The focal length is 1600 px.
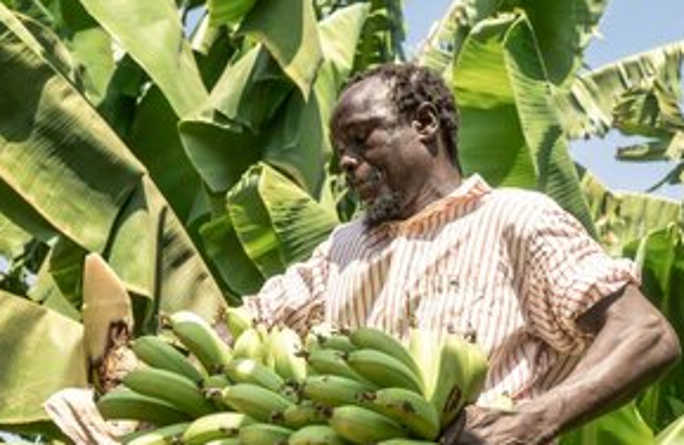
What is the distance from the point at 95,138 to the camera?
6.03m

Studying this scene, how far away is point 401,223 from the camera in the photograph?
2.70 m

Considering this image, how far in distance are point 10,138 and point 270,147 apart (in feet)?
4.33

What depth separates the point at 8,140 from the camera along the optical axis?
5.85 m

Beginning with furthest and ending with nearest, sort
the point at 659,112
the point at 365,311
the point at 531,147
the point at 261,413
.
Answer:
the point at 659,112
the point at 531,147
the point at 365,311
the point at 261,413

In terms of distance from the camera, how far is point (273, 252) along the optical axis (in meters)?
6.19

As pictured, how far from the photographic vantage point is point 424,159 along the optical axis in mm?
2728

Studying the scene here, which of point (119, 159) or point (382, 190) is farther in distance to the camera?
point (119, 159)

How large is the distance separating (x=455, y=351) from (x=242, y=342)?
0.42 m

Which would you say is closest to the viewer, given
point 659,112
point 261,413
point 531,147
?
point 261,413

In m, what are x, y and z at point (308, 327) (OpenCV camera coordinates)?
(-0.06, 0.19, 2.85)

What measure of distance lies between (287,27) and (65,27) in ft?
5.58

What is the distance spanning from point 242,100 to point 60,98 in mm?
1102

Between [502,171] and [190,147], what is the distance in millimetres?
1562

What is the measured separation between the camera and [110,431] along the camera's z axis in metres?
2.40

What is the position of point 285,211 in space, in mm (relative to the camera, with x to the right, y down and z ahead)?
(-205, -38, 5851)

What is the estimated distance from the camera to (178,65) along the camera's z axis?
685 centimetres

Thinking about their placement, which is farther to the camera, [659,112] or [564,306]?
[659,112]

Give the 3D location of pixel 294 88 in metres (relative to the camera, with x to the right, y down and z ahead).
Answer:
(-0.20, -0.57, 6.93)

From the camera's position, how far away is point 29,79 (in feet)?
19.4

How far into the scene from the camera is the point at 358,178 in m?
2.70

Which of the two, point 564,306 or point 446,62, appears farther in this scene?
point 446,62

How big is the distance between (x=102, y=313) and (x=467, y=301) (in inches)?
23.4
